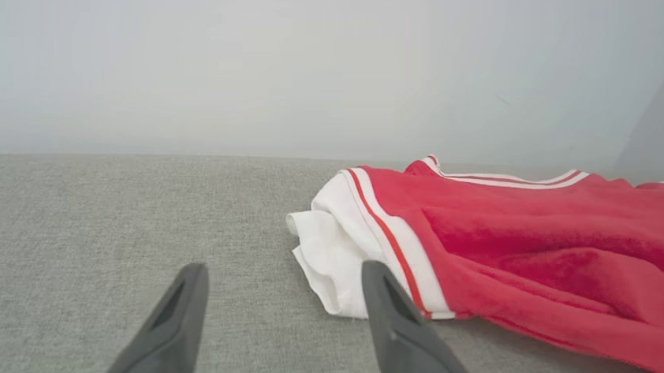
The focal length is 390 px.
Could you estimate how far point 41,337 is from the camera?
0.511ft

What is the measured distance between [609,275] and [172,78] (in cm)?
40.9

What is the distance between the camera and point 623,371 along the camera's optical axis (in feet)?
0.601

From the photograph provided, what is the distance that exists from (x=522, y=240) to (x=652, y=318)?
2.63 inches

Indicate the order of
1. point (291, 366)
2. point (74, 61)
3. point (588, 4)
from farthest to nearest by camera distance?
1. point (588, 4)
2. point (74, 61)
3. point (291, 366)

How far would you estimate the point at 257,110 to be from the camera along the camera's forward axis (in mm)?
454

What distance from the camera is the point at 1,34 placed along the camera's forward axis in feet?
1.135

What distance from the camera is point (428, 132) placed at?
1.739ft

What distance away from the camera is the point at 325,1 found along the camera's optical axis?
413mm

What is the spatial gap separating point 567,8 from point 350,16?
26.7cm

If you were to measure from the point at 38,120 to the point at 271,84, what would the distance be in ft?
0.857

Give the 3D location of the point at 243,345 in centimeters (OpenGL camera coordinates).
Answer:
(-4.0, -7.1, -16.7)

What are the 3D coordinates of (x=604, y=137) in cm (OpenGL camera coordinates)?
(40.6, 7.2, -62.1)

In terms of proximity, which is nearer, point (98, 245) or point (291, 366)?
point (291, 366)

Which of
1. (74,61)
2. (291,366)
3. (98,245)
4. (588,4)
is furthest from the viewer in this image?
(588,4)

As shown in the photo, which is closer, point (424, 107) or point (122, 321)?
point (122, 321)

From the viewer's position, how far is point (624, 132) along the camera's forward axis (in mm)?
627

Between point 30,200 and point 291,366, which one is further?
point 30,200

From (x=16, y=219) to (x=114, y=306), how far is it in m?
0.110

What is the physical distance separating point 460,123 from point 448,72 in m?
0.076

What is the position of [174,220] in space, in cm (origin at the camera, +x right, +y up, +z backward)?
(-10.0, -2.1, -23.6)

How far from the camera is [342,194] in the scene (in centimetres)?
23.3

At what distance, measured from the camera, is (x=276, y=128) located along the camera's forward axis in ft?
1.545
